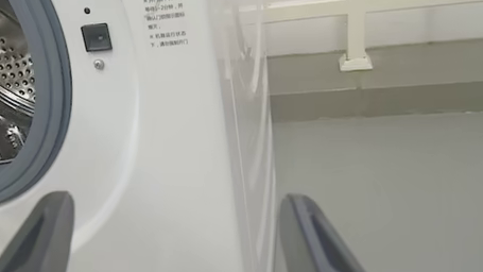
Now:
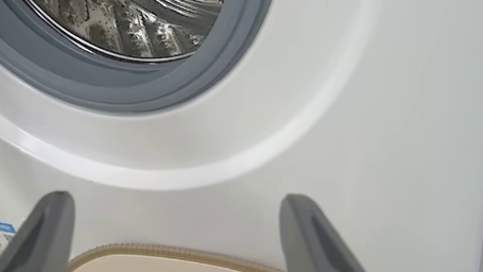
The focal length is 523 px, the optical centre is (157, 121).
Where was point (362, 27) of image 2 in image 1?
[132, 143]
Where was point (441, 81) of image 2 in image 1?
[188, 183]
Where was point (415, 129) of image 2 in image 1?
[178, 219]
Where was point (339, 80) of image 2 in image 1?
[121, 182]
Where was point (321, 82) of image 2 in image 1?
[111, 183]
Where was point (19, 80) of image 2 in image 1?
out of view
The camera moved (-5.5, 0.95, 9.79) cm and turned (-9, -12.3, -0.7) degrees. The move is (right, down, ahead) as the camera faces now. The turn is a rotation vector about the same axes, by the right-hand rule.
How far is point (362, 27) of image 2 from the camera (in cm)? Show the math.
Same point in image 1: (132, 143)
Lens distortion: small
Without the rotation = (132, 143) rotated by (9, 12.3, 0.7) degrees = (246, 60)
Disparity in x = 246 − 362 = -116 px
Pixels from centre = 246 − 157 = 89 px
Depth = (focal length × move right − pixels from centre × move ahead) ÷ disparity = (523 × (-5.5) − 89 × 9.79) ÷ (-116) = (-2876.5 − 871.31) ÷ (-116) = -3747.81 ÷ (-116) = 32.3 cm
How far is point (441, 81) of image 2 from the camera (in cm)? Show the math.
Same point in image 1: (188, 183)
Lens distortion: small
Without the rotation = (188, 183) rotated by (9, 12.3, 0.7) degrees = (303, 102)
Disparity in x = 303 − 441 = -138 px
Pixels from centre = 303 − 157 = 146 px
Depth = (focal length × move right − pixels from centre × move ahead) ÷ disparity = (523 × (-5.5) − 146 × 9.79) ÷ (-138) = (-2876.5 − 1429.34) ÷ (-138) = -4305.84 ÷ (-138) = 31.2 cm
